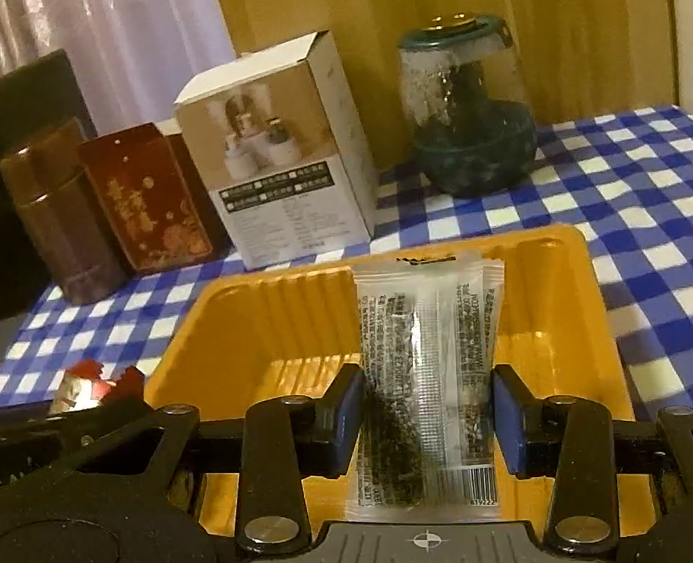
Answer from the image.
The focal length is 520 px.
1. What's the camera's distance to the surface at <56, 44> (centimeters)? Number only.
130.2
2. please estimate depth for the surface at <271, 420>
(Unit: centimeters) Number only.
9.3
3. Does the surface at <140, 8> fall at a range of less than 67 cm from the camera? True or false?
False
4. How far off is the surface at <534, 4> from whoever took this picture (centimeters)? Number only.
49.3
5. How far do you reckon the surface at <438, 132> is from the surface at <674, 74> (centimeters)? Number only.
34.0
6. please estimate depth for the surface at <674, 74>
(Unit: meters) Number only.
0.525
